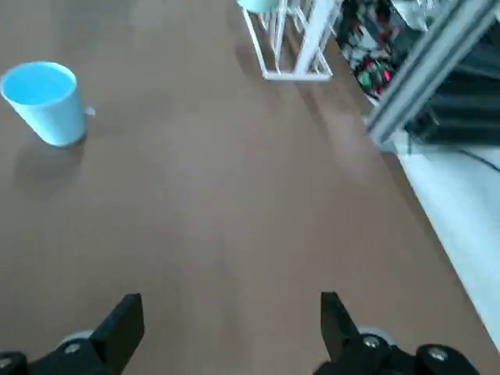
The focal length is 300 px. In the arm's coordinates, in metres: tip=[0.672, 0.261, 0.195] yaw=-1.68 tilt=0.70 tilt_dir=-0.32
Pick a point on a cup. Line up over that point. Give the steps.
Cup: at (41, 89)
Going straight down, the gripper lands at: (212, 338)
Gap right in the image ≈ -0.238 m
Gap up in the image ≈ 0.275 m
Image right, in the arm's axes = (cos(yaw), sin(yaw)) = (cos(-1.68), sin(-1.68)) = (-0.109, -0.994)
Image up, in the arm's axes = (-sin(yaw), cos(yaw)) = (0.994, -0.109)
Move = gap right · image right + gap up · image up = -0.238 · (-0.109, -0.994) + 0.275 · (0.994, -0.109) = (0.299, 0.207) m
Target = tip + move = (0.672, 0.261) + (0.299, 0.207) = (0.971, 0.468) m
Distance to move = √(0.299² + 0.207²) = 0.364 m
Lined up already (within 0.02 m)? 0.364 ≥ 0.02, so no
